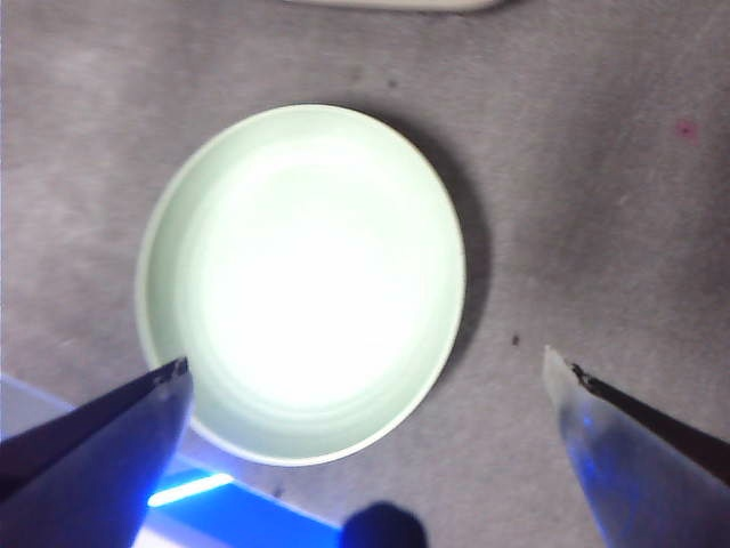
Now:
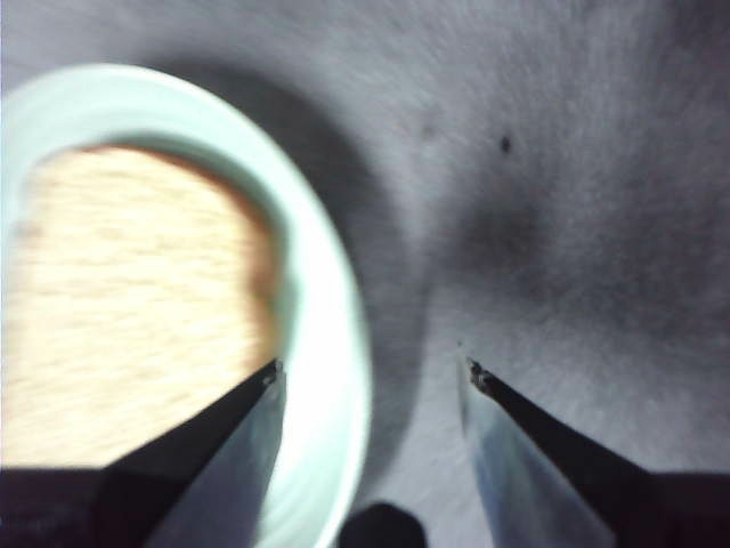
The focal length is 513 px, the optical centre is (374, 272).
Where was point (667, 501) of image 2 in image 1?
on the gripper
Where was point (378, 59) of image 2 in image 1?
[326, 47]
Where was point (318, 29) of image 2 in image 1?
[296, 32]
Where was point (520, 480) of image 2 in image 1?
on the gripper
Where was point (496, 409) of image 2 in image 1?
on the gripper
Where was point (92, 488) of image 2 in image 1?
on the gripper
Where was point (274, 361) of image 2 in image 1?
on the gripper
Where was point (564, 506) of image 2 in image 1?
on the gripper
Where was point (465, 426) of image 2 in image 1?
on the gripper
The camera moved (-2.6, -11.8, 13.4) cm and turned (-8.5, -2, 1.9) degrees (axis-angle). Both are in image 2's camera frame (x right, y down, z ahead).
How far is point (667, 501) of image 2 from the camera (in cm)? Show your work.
Same point in image 1: it moves with the camera, so can't triangulate
Depth by eye ≈ 5.6 cm
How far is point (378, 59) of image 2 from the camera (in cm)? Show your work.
Same point in image 1: (326, 47)
Lens distortion: small
Without the rotation = (326, 47) rotated by (8.5, 2, -1.9) degrees = (332, -48)
Parallax in y = -48 - 59 = -107 px
Pixels from centre = -48 - 272 = -320 px
Depth = (focal length × move down - pixels from centre × move ahead) / parallax = (513 × (-11.8) - (-320) × 13.4) / (-107) = (-6053.4 - (-4288)) / (-107) = -1765.4 / (-107) = 16.5 cm
